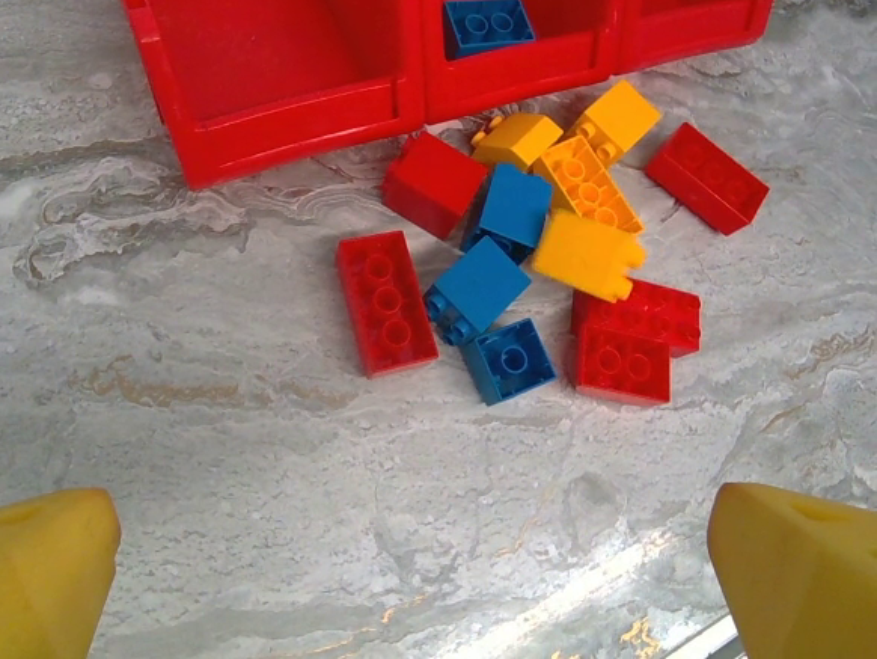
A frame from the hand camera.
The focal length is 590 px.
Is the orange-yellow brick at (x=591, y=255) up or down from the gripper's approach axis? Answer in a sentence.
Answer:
To aim directly at the orange-yellow brick at (x=591, y=255), the end effector must shift, in its own frame, down.
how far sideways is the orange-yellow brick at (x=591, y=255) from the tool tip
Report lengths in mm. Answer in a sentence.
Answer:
Centering the tool tip on the orange-yellow brick at (x=591, y=255) calls for a sideways translation of 85 mm to the right.
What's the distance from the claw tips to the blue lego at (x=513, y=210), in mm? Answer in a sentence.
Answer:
The separation between the fingertips and the blue lego at (x=513, y=210) measures 220 mm.
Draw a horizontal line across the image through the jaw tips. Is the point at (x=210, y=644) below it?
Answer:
Yes.
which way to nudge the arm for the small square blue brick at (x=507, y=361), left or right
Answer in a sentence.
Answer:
To center on the small square blue brick at (x=507, y=361), the arm must translate right.
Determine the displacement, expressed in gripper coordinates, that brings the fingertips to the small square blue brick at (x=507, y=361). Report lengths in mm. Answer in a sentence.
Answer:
The TCP reaches the small square blue brick at (x=507, y=361) after a tool-frame translation of 47 mm to the right, 79 mm down and 176 mm forward.
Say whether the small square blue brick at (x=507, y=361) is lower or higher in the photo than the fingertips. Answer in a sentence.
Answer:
The small square blue brick at (x=507, y=361) is higher in the photo.
